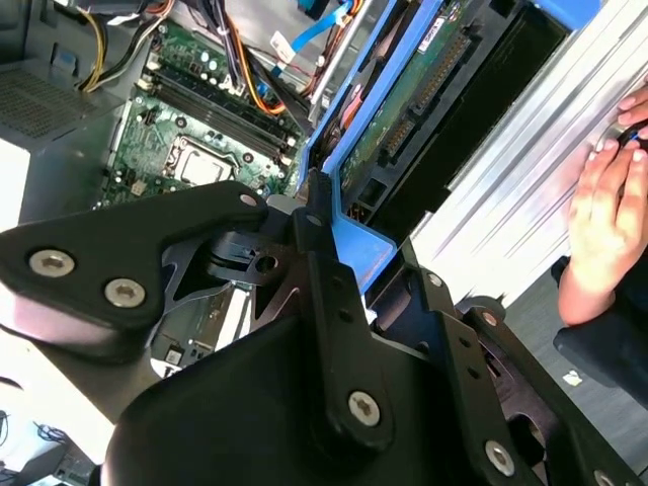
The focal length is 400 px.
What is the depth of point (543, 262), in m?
0.503
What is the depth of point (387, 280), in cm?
13.7
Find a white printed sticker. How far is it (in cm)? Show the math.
Pixel: (281, 46)
Endpoints: (274, 35), (291, 61)
Apparent size = √((291 − 274)² + (61 − 35)²) = 31 px
True size ≈ 2.6 cm
Depth = focal length × true size ÷ apparent size = 400 × 2.6 ÷ 31 = 33.5 cm
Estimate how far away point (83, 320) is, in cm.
6.2
